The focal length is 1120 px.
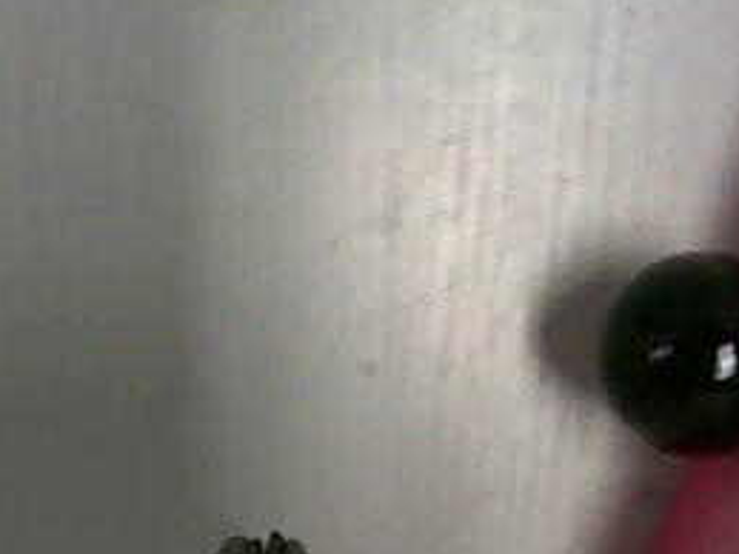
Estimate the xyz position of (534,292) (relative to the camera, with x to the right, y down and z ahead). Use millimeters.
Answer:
(27, 3, 189)

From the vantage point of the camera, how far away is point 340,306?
0.187 metres

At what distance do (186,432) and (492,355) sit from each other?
5.3 cm

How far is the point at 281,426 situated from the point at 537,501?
0.046 metres

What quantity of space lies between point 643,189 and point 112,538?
10.6 cm

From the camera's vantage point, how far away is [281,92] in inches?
7.24

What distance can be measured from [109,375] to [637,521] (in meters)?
0.094

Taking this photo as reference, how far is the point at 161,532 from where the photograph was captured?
186 millimetres

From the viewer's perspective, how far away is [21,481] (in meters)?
0.183

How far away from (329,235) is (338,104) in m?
0.021

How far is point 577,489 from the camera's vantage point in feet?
0.629

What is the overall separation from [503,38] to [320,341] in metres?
0.056

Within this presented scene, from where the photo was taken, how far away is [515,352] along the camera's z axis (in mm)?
190

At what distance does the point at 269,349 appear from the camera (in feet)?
0.610

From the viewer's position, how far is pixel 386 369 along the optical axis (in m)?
0.188

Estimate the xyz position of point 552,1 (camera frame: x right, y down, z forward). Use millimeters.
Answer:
(29, -43, 187)

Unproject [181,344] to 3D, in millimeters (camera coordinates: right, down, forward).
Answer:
(-31, 11, 185)

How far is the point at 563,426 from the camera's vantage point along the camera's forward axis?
0.627 ft
